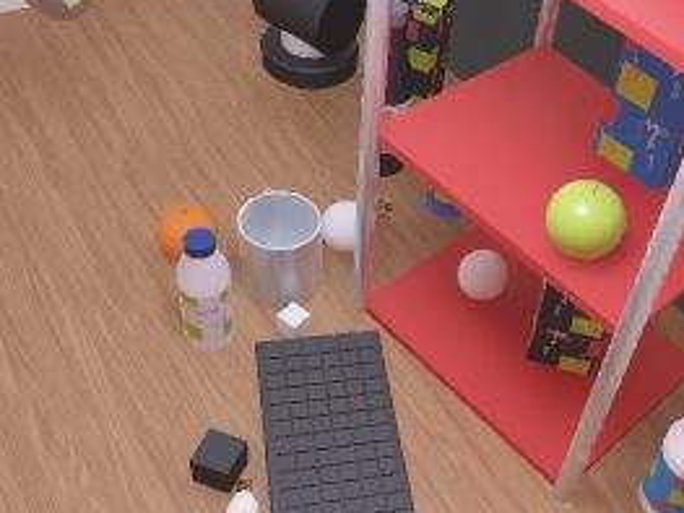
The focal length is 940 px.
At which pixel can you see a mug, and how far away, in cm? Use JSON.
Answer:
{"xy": [279, 269], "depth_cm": 101.4}

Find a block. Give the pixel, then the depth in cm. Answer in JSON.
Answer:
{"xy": [219, 462], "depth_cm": 89.8}

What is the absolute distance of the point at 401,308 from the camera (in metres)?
1.06

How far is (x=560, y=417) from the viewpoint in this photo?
3.160 ft

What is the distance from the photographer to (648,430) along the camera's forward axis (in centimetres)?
96.6

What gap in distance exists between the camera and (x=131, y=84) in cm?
131.5

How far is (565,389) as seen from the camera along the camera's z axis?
0.99m

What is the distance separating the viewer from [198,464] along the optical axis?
898mm

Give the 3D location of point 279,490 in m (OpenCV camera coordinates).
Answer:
(-0.055, 0.219, 0.905)

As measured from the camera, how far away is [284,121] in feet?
4.20

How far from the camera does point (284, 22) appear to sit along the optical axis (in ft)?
4.19

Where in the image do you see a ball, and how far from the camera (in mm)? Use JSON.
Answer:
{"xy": [482, 274], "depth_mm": 1028}
